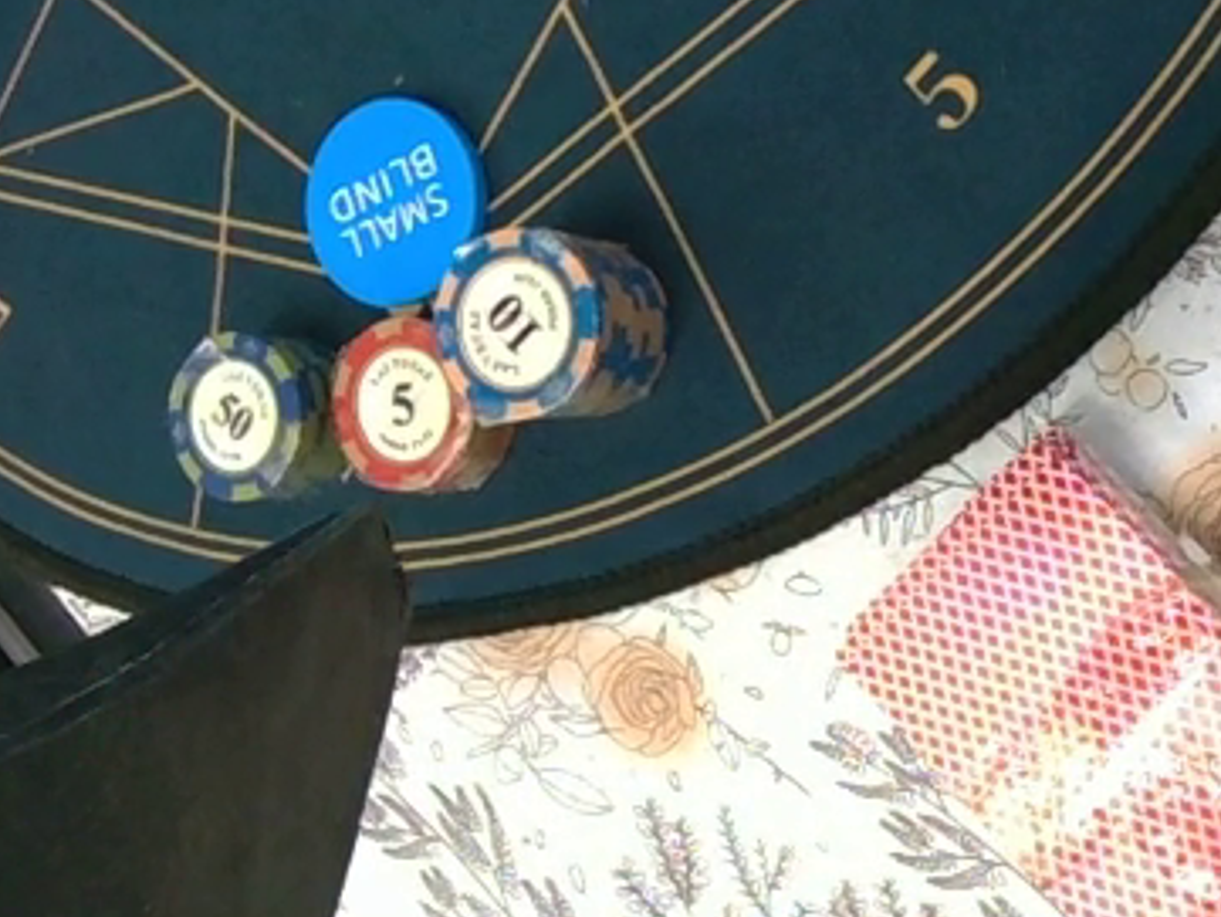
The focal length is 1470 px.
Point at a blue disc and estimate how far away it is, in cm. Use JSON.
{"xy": [394, 167], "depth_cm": 35.0}
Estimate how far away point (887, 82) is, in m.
0.310
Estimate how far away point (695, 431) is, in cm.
32.7
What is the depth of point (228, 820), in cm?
10.6
